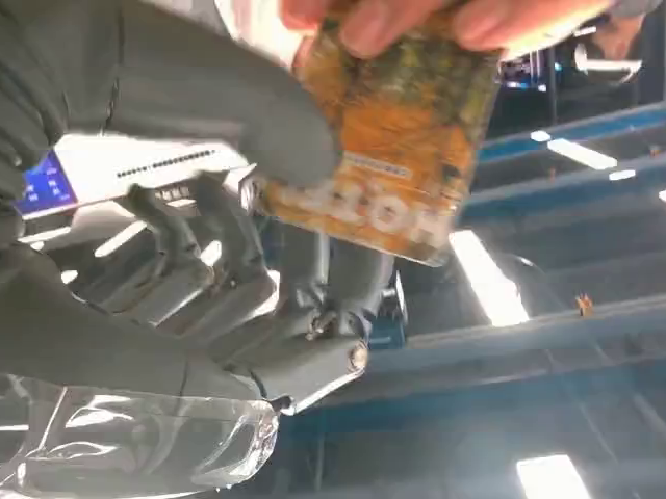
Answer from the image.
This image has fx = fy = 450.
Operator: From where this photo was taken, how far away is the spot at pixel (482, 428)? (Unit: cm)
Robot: 224 cm.
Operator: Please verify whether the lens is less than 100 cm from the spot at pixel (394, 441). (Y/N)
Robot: N.
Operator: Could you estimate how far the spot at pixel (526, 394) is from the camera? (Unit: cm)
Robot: 227 cm.
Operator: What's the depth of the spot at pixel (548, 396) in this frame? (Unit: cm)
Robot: 226 cm.
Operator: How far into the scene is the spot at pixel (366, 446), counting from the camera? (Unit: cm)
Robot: 233 cm.
